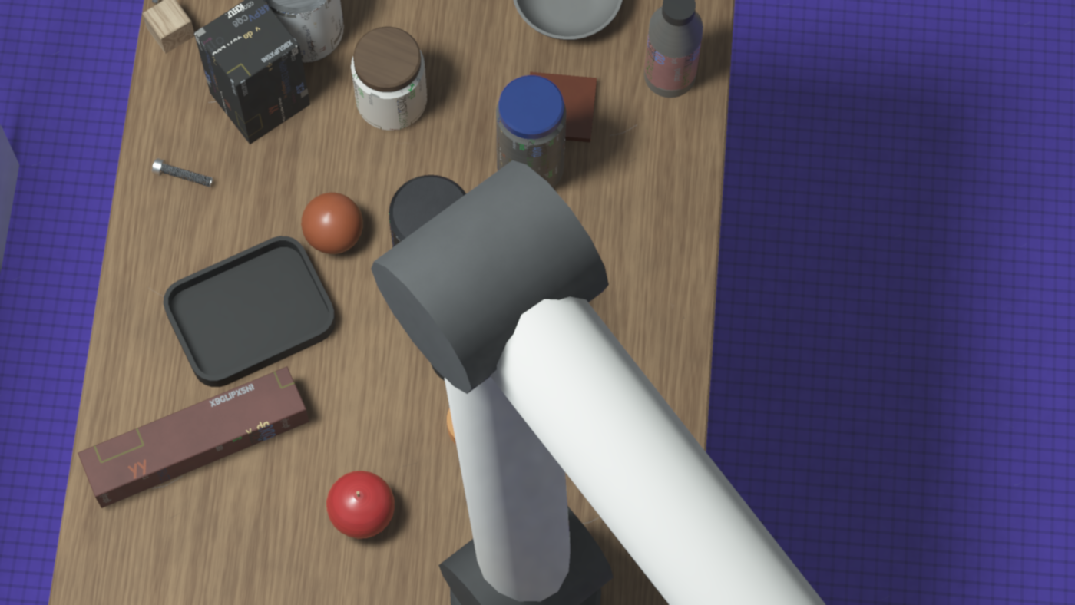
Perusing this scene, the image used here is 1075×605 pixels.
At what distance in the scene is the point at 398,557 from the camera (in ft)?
7.258

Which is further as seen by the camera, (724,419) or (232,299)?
(724,419)

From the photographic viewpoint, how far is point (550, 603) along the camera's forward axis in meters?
2.068

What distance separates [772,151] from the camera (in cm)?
308.7

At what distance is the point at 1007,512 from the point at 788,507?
0.844 ft

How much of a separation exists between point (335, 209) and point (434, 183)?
4.16 inches

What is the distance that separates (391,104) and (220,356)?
0.280 m

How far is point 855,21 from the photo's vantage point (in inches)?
124.07

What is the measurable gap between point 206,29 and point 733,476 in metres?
0.979

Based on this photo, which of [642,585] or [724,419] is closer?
[642,585]

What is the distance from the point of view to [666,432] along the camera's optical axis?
151.9cm

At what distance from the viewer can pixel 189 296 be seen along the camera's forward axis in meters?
2.294

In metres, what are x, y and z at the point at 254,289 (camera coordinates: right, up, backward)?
(-0.261, 0.012, -2.297)

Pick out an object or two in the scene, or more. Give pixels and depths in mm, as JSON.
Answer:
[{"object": "block", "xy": [168, 24], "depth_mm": 2358}, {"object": "jar", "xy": [532, 127], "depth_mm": 2204}]

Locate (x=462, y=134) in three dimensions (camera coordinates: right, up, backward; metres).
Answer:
(-0.071, 0.159, -2.357)

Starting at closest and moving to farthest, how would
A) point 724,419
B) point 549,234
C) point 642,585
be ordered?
point 549,234 < point 642,585 < point 724,419

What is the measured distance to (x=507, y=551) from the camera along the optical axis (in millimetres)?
1936

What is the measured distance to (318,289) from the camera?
7.512ft
